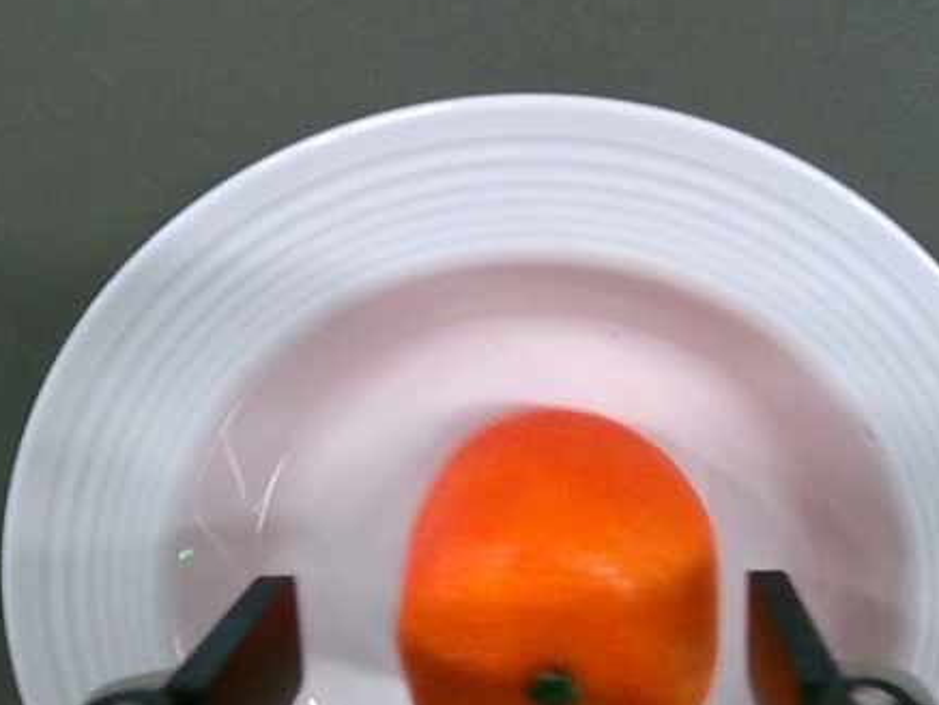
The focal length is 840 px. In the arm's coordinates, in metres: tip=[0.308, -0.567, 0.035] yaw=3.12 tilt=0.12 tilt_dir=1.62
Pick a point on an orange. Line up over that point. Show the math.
Orange: pixel (555, 594)
Where the gripper would land: (525, 633)
Gap right in the image: about 0.007 m
Gap up in the image: about 0.023 m
Image right, in the arm's axes = (cos(yaw), sin(yaw)) = (cos(3.12), sin(3.12)) = (-1.000, 0.022)
Image up, in the arm's axes = (-sin(yaw), cos(yaw)) = (-0.022, -1.000)
Move = gap right * image right + gap up * image up = 0.007 * (-1.000, 0.022) + 0.023 * (-0.022, -1.000) = (-0.008, -0.023) m
Goal = tip + move = (0.308, -0.567) + (-0.008, -0.023) = (0.300, -0.590) m
Distance to move = sqrt((-0.008)^2 + (-0.023)^2) = 0.024 m
Lined up before the move (within 0.02 m)? 0.024 >= 0.02, so no
